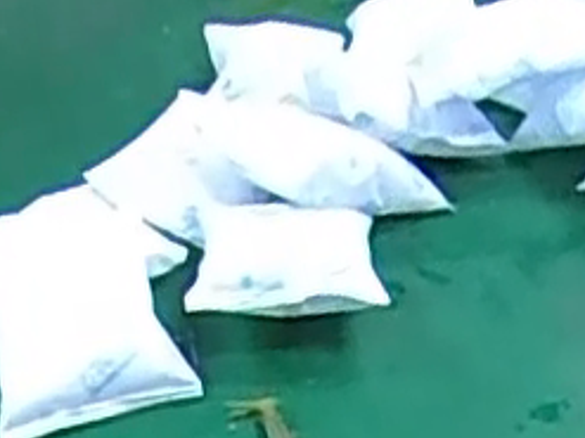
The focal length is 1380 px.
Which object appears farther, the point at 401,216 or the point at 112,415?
the point at 401,216

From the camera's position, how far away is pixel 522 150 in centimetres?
104.3

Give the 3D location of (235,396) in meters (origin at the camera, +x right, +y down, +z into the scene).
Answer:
(-0.035, 0.108, 0.845)

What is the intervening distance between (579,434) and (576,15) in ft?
1.16

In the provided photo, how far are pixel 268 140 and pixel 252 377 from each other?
0.26m

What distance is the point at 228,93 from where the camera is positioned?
1.10 meters

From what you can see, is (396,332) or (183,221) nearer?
(396,332)

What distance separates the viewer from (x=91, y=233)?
99.7cm

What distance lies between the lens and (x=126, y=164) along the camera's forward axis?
1002 millimetres

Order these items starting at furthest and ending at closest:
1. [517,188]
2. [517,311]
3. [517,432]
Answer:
[517,188] → [517,311] → [517,432]

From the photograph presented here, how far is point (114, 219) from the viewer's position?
99.8cm

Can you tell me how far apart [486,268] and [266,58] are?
298mm

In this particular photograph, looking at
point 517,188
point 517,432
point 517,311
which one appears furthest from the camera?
point 517,188

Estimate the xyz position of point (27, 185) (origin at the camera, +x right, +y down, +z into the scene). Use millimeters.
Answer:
(-293, -37, 1510)

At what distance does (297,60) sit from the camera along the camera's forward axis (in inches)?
45.10

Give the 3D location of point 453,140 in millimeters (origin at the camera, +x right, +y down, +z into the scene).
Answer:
(117, -57, 1026)

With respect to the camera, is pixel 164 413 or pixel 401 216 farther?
pixel 401 216

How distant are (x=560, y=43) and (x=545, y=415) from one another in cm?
31.1

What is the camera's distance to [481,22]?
104.1 cm

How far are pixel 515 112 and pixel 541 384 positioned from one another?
27.4 cm

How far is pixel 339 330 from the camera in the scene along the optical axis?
2.849 ft

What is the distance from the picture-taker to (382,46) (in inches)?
45.40

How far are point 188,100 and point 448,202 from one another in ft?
0.72
